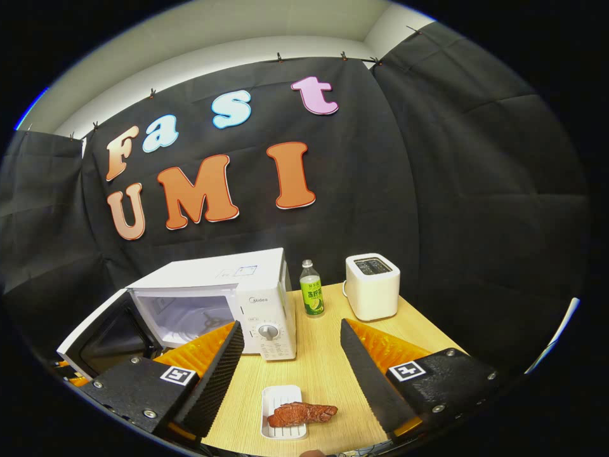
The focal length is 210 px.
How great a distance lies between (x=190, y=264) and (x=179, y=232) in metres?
0.34

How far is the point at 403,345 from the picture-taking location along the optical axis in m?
0.09

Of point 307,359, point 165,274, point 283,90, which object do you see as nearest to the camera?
point 307,359

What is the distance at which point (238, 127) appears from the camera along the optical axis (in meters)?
0.79

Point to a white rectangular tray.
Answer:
[275,402]

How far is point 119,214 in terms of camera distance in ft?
2.58

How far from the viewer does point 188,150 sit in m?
0.78

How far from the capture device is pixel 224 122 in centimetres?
77.8

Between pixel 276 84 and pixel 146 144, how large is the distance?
0.76m

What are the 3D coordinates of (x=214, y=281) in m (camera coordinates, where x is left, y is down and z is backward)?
(0.195, 0.132, -0.400)

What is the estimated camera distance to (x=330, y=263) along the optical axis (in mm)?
912

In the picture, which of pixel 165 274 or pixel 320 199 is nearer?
pixel 165 274

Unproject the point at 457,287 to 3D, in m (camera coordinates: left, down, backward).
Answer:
(-0.700, 0.295, -0.697)

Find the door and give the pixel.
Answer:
(102, 330)

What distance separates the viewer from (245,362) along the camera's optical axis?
398mm

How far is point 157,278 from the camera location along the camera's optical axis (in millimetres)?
446

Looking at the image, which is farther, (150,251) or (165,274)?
(150,251)

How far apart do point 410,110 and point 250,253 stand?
1078 millimetres

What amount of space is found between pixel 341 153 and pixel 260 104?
0.47 m
